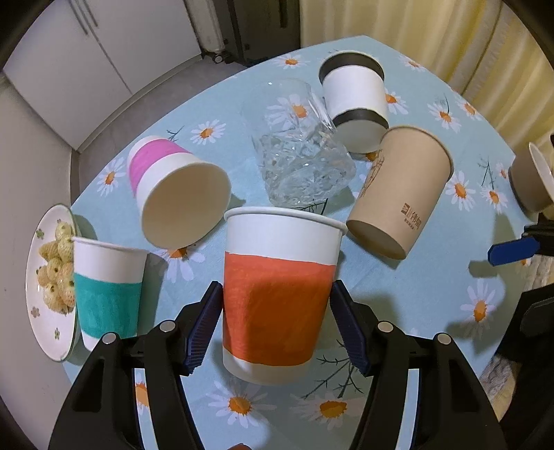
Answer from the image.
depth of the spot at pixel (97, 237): 18.7 centimetres
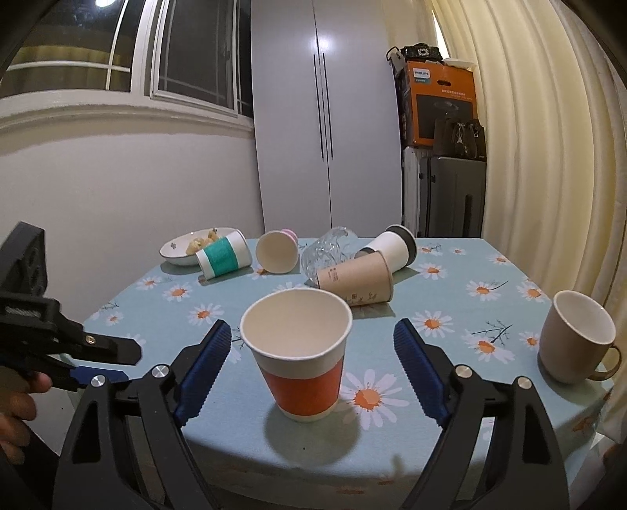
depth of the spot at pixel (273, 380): 13.8 centimetres
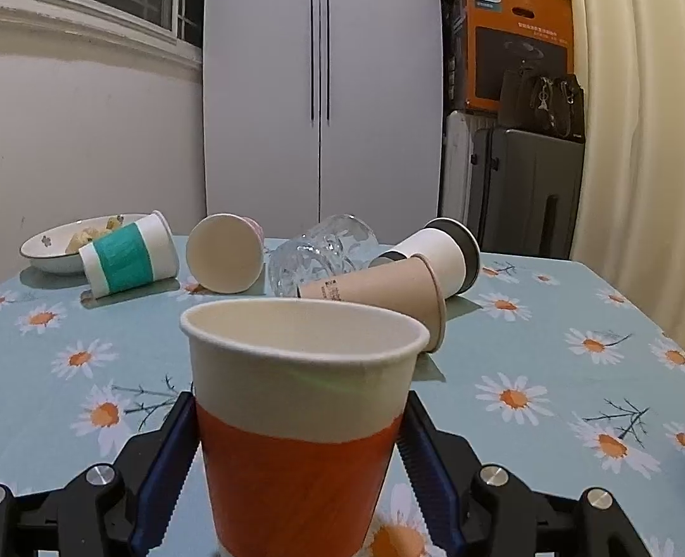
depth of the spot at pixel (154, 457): 7.6 centimetres
